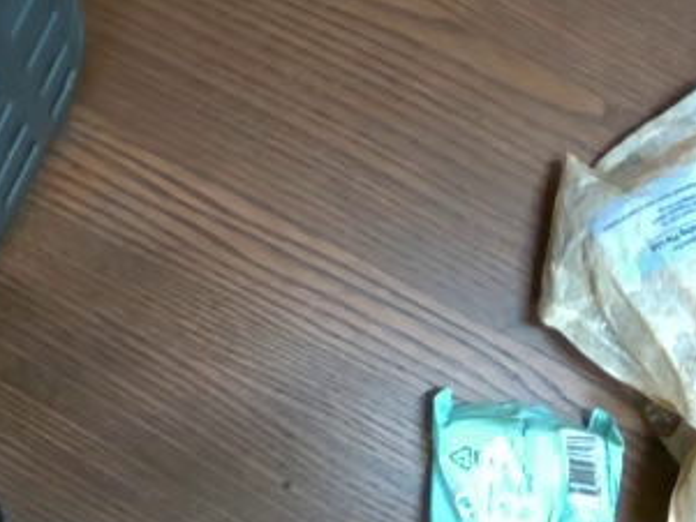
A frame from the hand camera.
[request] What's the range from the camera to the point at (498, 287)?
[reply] 33.0 centimetres
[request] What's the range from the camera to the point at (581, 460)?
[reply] 29.6 centimetres
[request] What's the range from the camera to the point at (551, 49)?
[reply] 35.5 centimetres
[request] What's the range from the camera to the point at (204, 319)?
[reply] 31.5 centimetres
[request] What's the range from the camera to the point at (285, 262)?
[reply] 32.3 centimetres
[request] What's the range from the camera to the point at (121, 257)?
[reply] 31.6 centimetres
